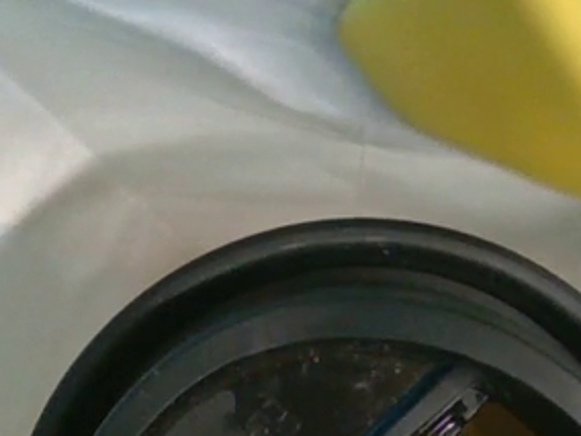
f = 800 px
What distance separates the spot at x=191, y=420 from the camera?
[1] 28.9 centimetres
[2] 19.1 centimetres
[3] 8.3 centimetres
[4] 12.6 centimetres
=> 3
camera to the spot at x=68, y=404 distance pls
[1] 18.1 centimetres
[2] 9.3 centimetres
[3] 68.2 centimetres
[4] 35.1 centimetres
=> 2
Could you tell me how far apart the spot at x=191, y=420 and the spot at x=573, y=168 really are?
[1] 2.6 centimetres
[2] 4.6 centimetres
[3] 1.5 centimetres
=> 2
